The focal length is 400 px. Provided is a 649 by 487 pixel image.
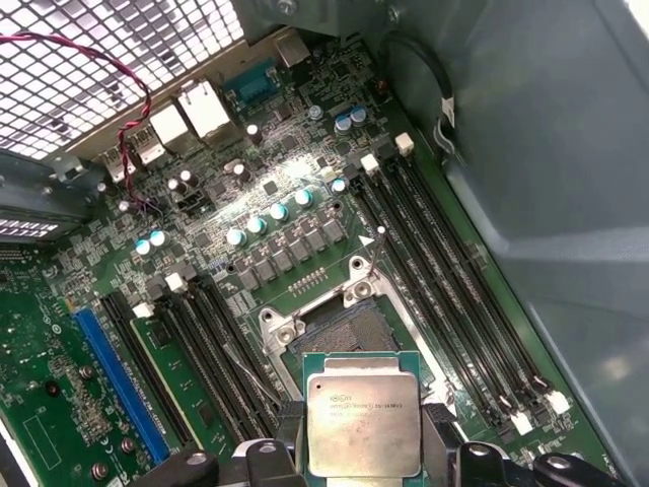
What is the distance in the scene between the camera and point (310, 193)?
0.699ft

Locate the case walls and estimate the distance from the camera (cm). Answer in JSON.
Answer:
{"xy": [547, 152], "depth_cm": 13.0}

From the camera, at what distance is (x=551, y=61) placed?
10.7 centimetres

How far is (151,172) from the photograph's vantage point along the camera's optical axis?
21.6 cm

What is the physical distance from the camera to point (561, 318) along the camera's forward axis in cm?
17.8

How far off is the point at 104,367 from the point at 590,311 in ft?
0.74

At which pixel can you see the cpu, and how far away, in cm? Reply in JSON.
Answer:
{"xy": [364, 420], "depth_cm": 14.9}

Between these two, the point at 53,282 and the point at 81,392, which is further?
the point at 53,282

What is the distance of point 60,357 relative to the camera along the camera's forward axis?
0.18 metres

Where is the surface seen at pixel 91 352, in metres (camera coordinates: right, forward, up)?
(-0.119, 0.204, -0.053)

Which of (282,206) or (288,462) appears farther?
(282,206)

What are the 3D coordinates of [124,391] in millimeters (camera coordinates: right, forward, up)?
(-104, 208, -74)

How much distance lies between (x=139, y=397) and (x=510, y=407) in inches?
7.62

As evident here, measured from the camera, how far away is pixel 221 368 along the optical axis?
8.40 inches

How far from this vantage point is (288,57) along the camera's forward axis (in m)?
0.19

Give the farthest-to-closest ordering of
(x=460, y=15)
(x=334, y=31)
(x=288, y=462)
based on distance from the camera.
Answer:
(x=334, y=31), (x=460, y=15), (x=288, y=462)

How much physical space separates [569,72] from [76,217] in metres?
0.22

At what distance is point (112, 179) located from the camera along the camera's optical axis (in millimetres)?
215

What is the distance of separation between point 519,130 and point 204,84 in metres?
0.14
